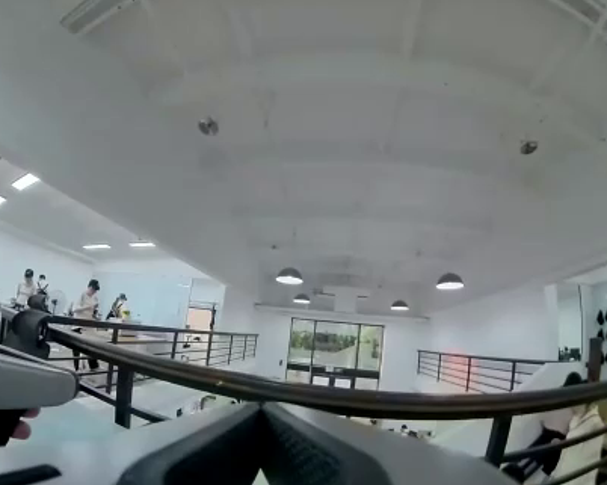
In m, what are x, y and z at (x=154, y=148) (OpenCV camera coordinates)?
(-1.765, -1.250, 2.449)

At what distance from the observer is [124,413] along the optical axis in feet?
1.748

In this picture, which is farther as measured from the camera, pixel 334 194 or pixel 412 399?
pixel 334 194

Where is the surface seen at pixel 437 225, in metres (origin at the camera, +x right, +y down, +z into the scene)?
(2.664, -0.407, 4.440)

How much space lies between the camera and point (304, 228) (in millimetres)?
5044

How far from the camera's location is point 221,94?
2325mm

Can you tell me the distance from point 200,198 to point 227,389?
11.663 ft

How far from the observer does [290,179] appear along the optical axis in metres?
3.778

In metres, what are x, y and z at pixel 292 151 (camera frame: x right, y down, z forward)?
(-0.137, -1.294, 3.263)

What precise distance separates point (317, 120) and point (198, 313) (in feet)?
15.330

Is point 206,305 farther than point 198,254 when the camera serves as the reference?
Yes

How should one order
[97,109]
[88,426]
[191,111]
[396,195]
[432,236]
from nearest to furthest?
1. [88,426]
2. [97,109]
3. [191,111]
4. [396,195]
5. [432,236]

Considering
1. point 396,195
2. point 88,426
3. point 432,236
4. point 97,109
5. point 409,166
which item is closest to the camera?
point 88,426

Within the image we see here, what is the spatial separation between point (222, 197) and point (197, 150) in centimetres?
123.2

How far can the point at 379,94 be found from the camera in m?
2.360

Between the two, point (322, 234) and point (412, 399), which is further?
point (322, 234)

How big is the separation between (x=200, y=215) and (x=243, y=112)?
184.1 centimetres

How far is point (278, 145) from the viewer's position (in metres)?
3.155

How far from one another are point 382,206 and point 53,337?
458.3 centimetres

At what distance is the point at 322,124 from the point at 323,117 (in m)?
0.113

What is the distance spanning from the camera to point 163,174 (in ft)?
8.823

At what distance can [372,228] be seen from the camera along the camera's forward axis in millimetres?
4841

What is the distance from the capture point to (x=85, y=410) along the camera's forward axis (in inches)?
17.37
